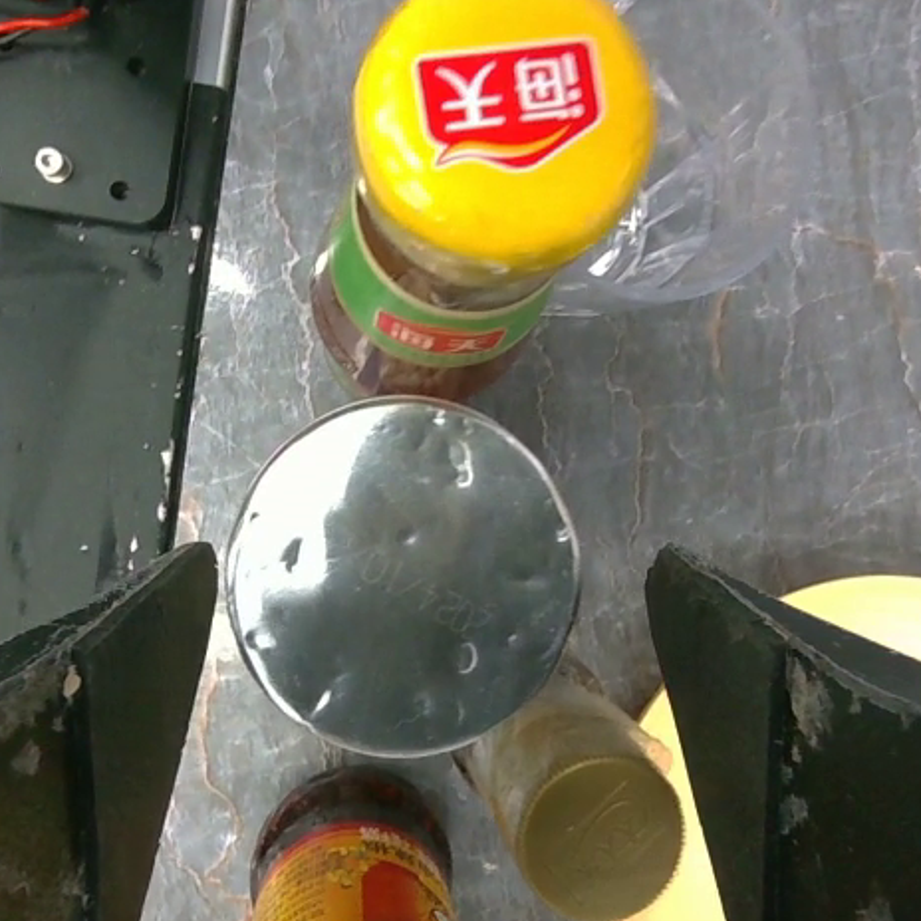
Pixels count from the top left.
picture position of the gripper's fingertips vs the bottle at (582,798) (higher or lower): higher
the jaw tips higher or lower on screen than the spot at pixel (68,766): higher
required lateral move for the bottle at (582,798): right
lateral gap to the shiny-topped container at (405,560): 0.3 cm left
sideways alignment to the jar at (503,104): 0.9 cm right
